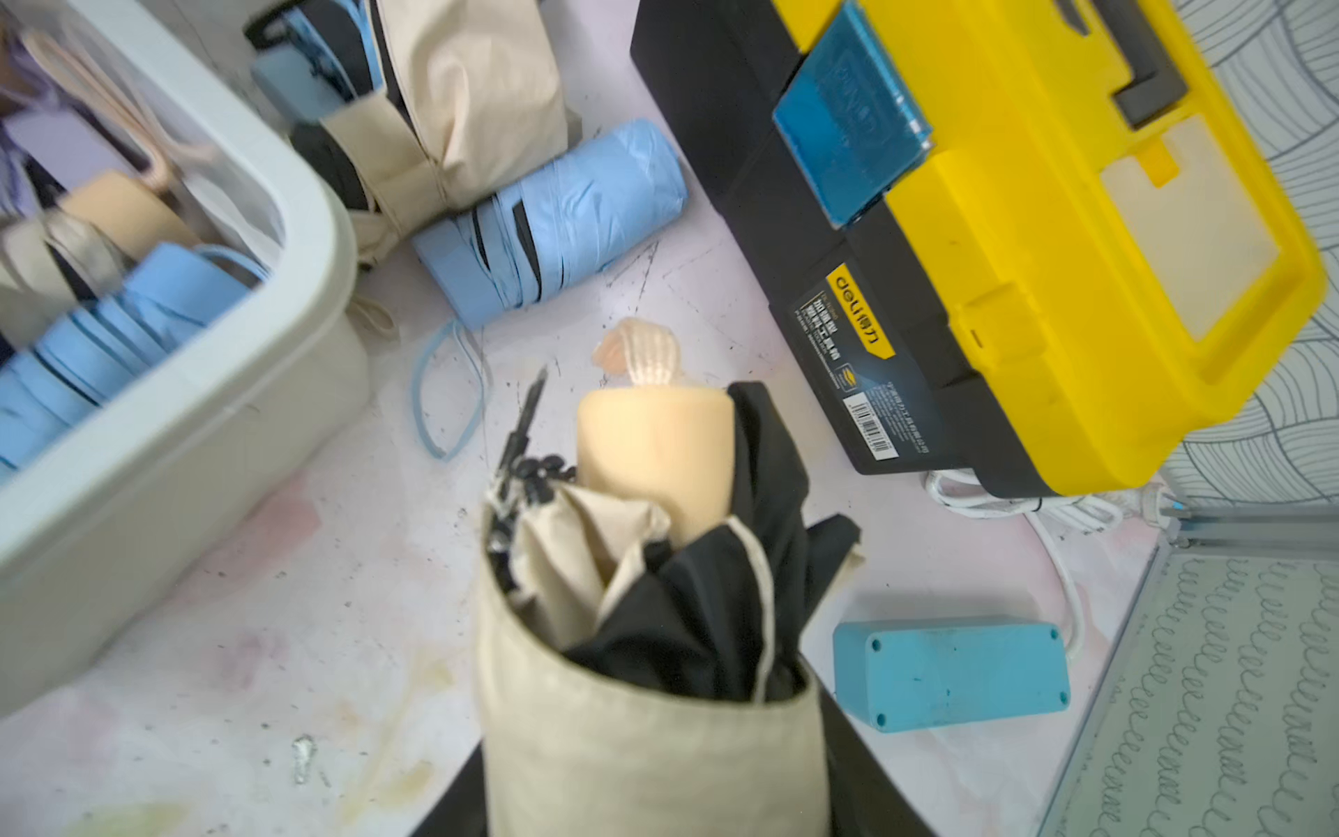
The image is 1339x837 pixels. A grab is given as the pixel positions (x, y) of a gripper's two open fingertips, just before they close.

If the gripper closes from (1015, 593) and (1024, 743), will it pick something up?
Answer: No

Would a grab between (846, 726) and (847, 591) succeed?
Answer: No

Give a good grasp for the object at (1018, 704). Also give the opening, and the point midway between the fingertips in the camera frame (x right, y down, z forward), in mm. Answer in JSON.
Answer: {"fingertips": [[928, 589], [956, 739]], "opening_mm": 86, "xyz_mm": [184, 155, 308]}

